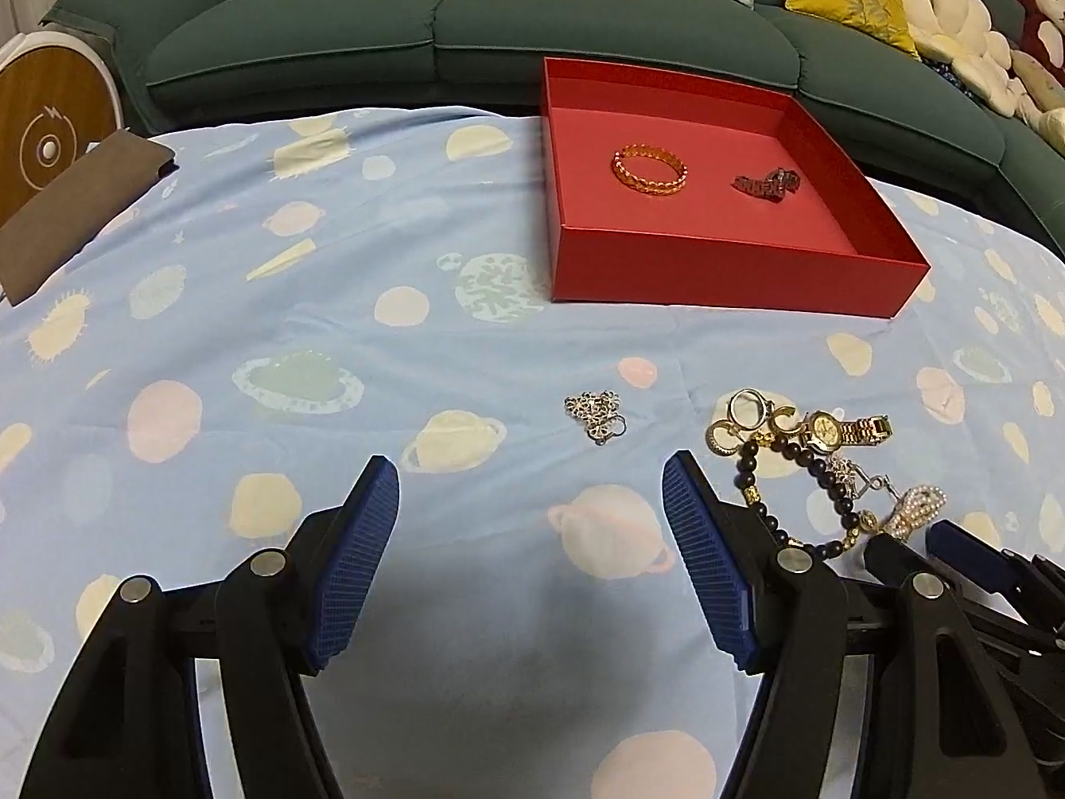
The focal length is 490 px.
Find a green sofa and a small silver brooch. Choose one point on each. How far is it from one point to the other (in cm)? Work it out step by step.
Green sofa: at (451, 13), depth ≈ 73.7 cm
Small silver brooch: at (596, 413), depth ≈ 21.6 cm
Offset across the image ≈ 64.2 cm
Depth offset = 73.7 - 21.6 = 52.1 cm
Straight-line distance = sqrt(offset across the image^2 + depth offset^2) = sqrt(64.2^2 + 52.1^2) = 82.7 cm
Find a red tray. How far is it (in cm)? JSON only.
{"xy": [737, 268], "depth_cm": 23.5}
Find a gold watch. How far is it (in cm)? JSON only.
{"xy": [841, 429], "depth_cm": 21.1}
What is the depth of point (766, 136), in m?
0.40
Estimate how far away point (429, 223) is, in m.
0.28
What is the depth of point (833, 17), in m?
0.88
